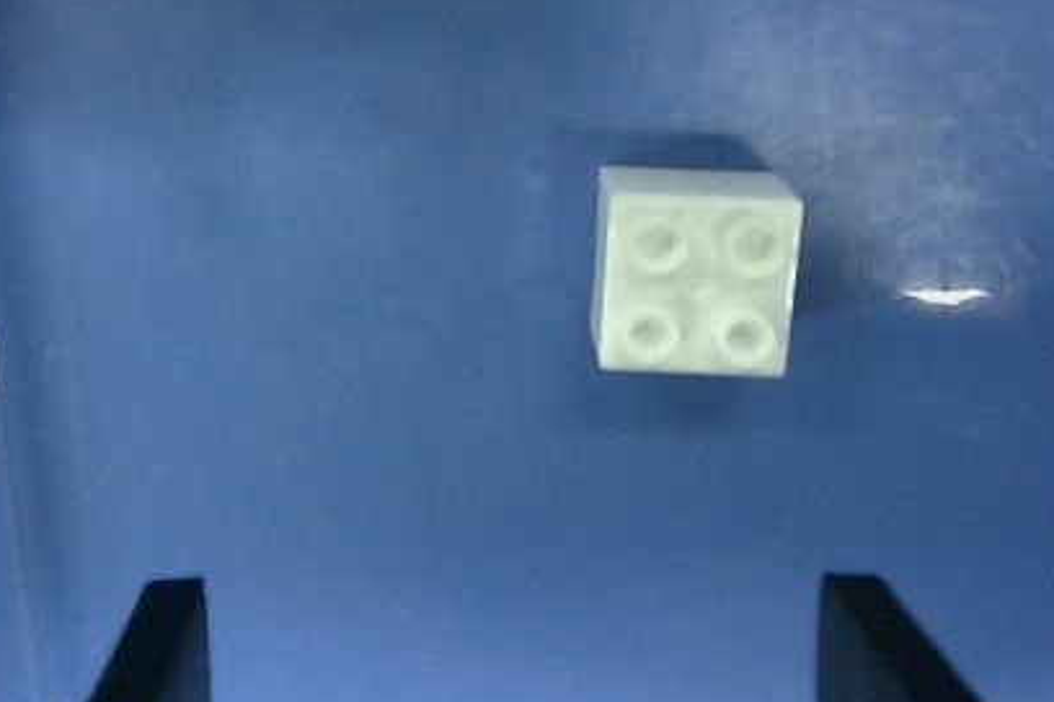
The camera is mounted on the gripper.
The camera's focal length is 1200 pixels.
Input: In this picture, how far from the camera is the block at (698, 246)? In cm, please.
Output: 20.7 centimeters
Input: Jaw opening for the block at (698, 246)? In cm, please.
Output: 3.4 centimeters
